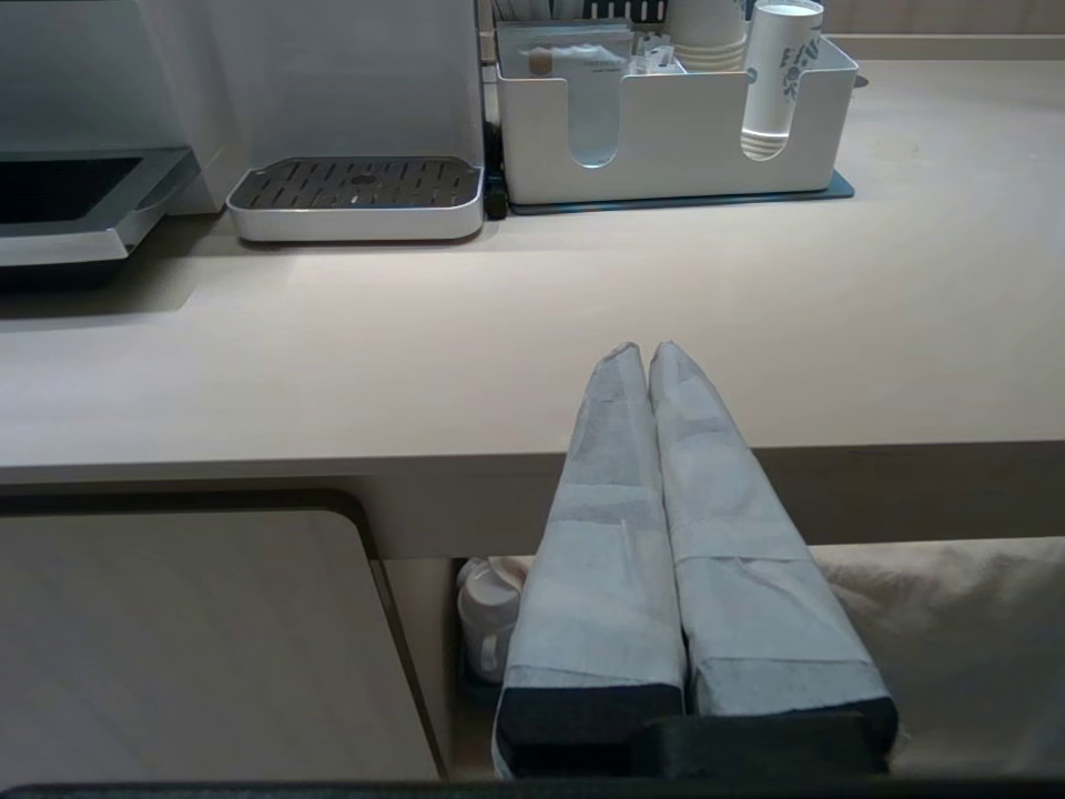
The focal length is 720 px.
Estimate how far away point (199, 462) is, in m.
0.39
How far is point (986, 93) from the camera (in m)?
0.82
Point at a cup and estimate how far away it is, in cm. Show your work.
Pixel: (783, 48)
Edge pixels: (744, 61), (805, 70)
Apparent size = sqrt((805 - 744)**2 + (70 - 61)**2) = 62 px
Actual size ~ 4.7 cm
Distance from the camera = focal length * actual size / apparent size = 720 * 4.7 / 62 = 54.6 cm
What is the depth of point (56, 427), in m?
0.40
